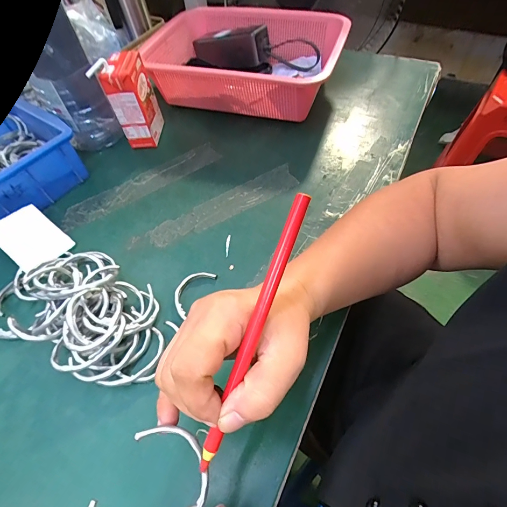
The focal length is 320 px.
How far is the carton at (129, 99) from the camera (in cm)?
44.7
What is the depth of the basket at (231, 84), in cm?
51.9
